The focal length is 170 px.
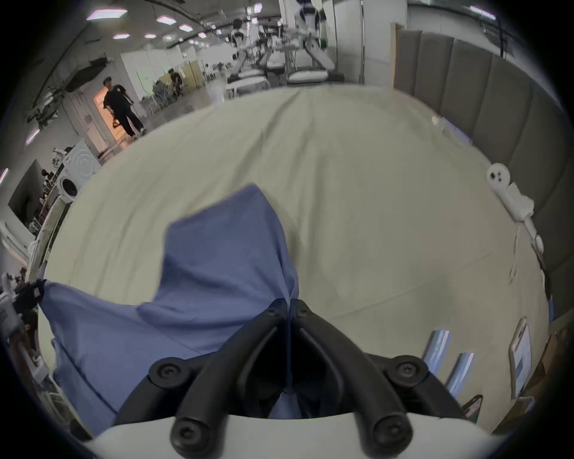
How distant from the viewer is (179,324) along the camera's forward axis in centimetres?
11.5

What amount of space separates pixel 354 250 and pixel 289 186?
0.109m

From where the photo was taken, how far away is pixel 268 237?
0.147 meters

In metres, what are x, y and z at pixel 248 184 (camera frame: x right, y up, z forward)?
(-0.050, 0.060, 0.215)

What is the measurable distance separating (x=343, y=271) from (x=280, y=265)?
0.056 m

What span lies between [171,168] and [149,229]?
0.521 feet

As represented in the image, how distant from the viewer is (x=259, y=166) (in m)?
0.237

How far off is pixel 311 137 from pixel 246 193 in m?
0.168

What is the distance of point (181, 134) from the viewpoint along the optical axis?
41.9 centimetres

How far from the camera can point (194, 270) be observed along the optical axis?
137mm

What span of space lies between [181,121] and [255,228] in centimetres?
73.7

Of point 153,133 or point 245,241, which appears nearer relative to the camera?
point 245,241

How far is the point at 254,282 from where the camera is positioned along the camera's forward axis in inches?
5.07

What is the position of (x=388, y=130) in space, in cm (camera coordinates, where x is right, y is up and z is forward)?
(20.6, 20.2, 26.8)

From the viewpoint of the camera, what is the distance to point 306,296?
136 millimetres

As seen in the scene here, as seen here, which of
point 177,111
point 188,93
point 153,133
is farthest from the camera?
point 188,93

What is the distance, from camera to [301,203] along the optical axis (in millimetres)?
189

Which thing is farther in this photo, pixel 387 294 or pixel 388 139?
pixel 388 139

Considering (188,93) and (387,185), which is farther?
(188,93)

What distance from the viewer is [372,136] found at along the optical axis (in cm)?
25.5

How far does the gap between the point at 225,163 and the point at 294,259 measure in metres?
0.201

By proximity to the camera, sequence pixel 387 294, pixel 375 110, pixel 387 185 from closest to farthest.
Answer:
pixel 387 294, pixel 387 185, pixel 375 110

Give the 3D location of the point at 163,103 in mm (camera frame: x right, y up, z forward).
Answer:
(-4395, 4500, 3866)
